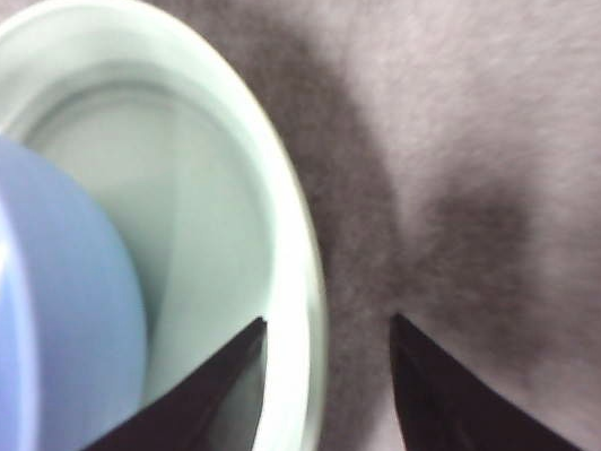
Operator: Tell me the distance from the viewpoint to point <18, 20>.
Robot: 16.4 centimeters
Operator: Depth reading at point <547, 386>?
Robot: 11.4 centimeters
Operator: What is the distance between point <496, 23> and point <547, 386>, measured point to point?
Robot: 8.6 centimeters
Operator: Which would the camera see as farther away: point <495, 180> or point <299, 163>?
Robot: point <299, 163>
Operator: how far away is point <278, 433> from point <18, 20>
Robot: 14.8 centimeters
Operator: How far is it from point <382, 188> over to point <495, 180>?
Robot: 2.9 centimeters
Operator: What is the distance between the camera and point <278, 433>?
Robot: 13.7 centimeters
